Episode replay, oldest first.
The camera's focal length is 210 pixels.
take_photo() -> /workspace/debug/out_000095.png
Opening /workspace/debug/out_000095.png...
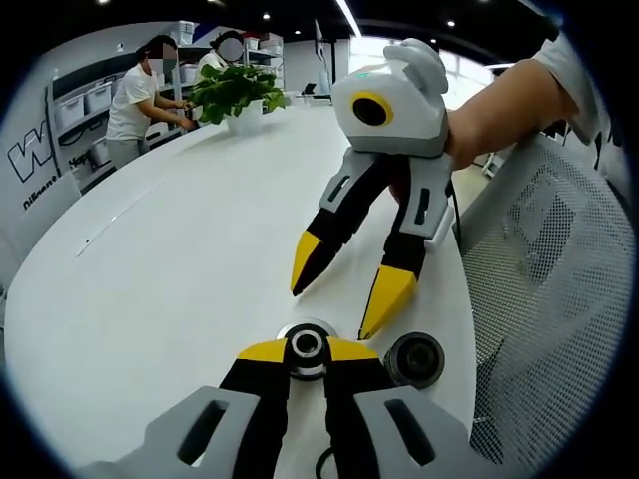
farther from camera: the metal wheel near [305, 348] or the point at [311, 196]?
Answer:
The point at [311, 196] is the farther one.
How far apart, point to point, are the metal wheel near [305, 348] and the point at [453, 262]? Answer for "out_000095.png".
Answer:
That's roughly 18.5 centimetres.
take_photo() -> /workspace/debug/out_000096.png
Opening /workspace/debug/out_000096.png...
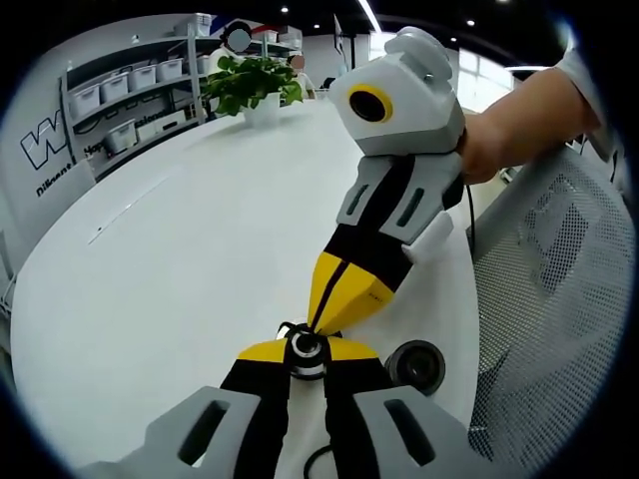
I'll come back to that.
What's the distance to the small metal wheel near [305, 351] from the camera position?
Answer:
The camera is 12.5 centimetres from the small metal wheel near [305, 351].
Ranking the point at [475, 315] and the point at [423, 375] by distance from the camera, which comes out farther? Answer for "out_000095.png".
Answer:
The point at [475, 315] is further.
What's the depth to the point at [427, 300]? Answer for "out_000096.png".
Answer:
Its depth is about 16.5 centimetres.
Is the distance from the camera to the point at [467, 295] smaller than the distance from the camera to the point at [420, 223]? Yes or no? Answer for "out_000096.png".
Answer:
No.
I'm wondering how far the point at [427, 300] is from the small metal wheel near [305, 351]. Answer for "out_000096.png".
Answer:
About 11.6 centimetres, straight-line.
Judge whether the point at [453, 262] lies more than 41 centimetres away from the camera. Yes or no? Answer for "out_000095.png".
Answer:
No.
